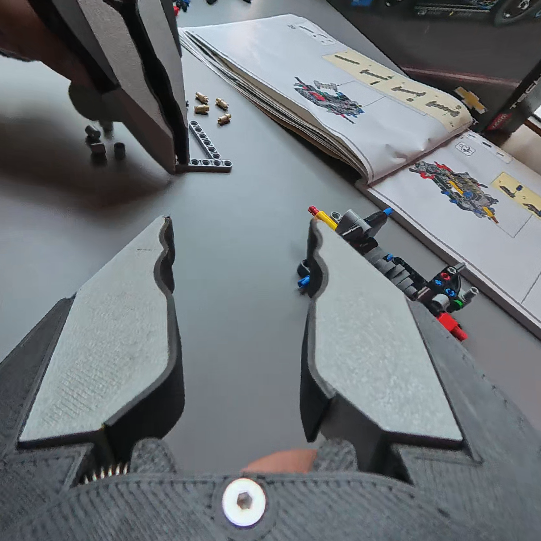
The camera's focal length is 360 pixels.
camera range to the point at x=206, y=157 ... 26 centimetres
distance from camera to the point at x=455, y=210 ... 30 centimetres
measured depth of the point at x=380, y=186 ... 29 centimetres
